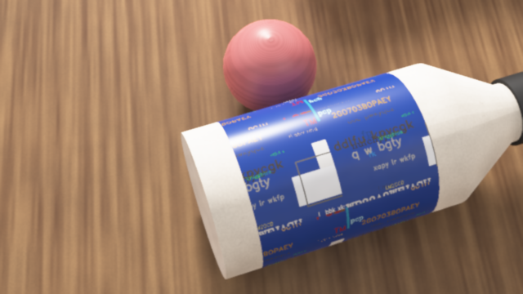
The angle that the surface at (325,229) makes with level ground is 71°.
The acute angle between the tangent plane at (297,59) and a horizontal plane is 39°.
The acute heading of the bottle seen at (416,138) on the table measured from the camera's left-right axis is 19°.
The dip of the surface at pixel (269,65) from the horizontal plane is 34°.
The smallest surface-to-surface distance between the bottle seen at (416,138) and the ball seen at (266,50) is 0.9 centimetres.
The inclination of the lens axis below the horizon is 62°.
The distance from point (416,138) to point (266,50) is 7.9 centimetres.
